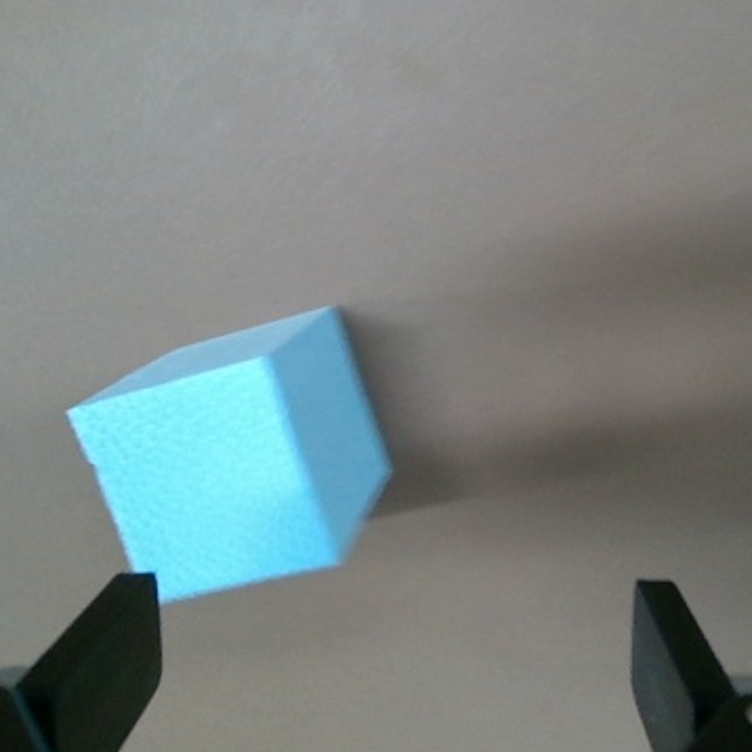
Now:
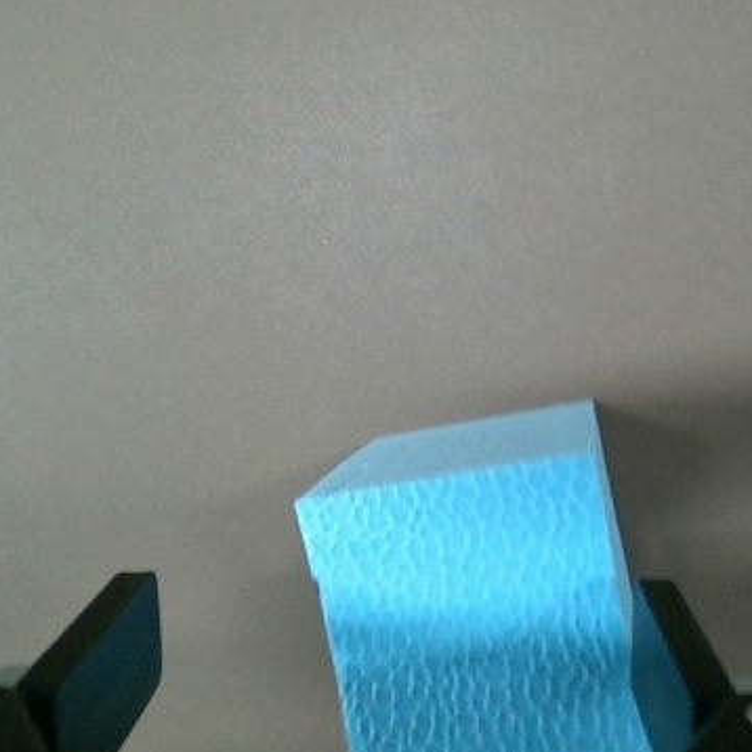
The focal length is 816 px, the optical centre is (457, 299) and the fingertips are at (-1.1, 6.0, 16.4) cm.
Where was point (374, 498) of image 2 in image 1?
[123, 404]
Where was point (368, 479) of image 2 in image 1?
[124, 389]
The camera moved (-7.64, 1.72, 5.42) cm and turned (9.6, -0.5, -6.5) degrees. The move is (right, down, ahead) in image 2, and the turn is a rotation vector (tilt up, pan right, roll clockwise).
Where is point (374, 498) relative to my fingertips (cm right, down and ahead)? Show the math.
Match in image 1: (123, 404)
Lens distortion: small
Corrected for the turn = (123, 404) rotated by (-9.6, 0.5, 6.5) degrees = (103, 506)
Parallax in x = 103 - 374 = -271 px
Pixels from centre = 103 - 457 = -354 px
Depth = (focal length · move right - pixels from centre · move ahead) / parallax = (816 · (-7.64) - (-354) · 5.42) / (-271) = (-6234.24 - (-1918.68)) / (-271) = -4315.56 / (-271) = 15.9 cm
Right of the camera = (x - centre x) · depth / focal length = (374 - 457) · 15.9 / 816 = -1.6 cm
Down from the camera = (y - centre y) · depth / focal length = (498 - 299) · 15.9 / 816 = 3.9 cm
Offset = (right, down, depth) - fingertips = (-1.6, 3.9, 15.9) - (-1.1, 6.0, 16.4) = (-0.5, -2.1, -0.5) cm
Between the fingers? no
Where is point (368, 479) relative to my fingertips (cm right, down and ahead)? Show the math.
Match in image 1: (124, 389)
Lens distortion: small
Corrected for the turn = (124, 389) rotated by (-9.6, 0.5, 6.5) degrees = (107, 491)
Parallax in x = 107 - 368 = -261 px
Pixels from centre = 107 - 457 = -350 px
Depth = (focal length · move right - pixels from centre · move ahead) / parallax = (816 · (-7.64) - (-350) · 5.42) / (-261) = (-6234.24 - (-1897)) / (-261) = -4337.24 / (-261) = 16.6 cm
Right of the camera = (x - centre x) · depth / focal length = (368 - 457) · 16.6 / 816 = -1.8 cm
Down from the camera = (y - centre y) · depth / focal length = (479 - 299) · 16.6 / 816 = 3.7 cm
Offset = (right, down, depth) - fingertips = (-1.8, 3.7, 16.6) - (-1.1, 6.0, 16.4) = (-0.7, -2.3, 0.2) cm
Between the fingers? no
